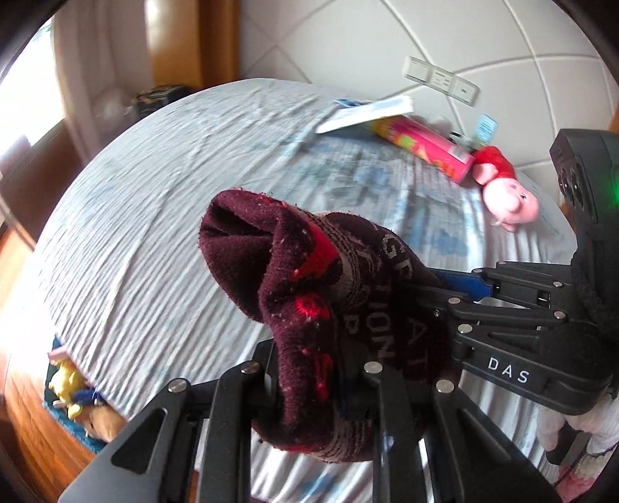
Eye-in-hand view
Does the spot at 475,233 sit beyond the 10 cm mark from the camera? Yes
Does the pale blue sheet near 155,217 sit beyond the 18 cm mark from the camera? Yes
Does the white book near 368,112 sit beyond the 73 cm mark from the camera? No
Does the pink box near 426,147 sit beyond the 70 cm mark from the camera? No
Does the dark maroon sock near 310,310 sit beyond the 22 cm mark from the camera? No
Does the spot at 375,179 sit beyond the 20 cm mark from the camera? Yes
